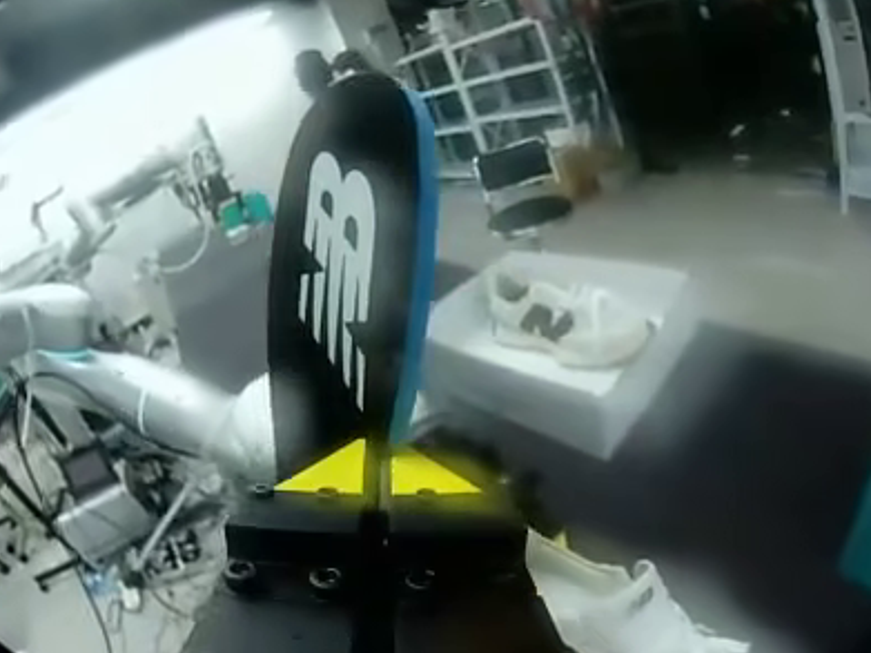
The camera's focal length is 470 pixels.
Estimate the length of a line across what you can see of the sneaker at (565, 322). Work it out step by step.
Actual size ~ 11.4 cm
Edge pixels: (559, 360), (573, 285)
Apparent size = sqrt((573 - 559)**2 + (360 - 285)**2) = 76 px
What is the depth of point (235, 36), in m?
4.27
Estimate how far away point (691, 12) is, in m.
3.13
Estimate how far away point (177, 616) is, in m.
1.23
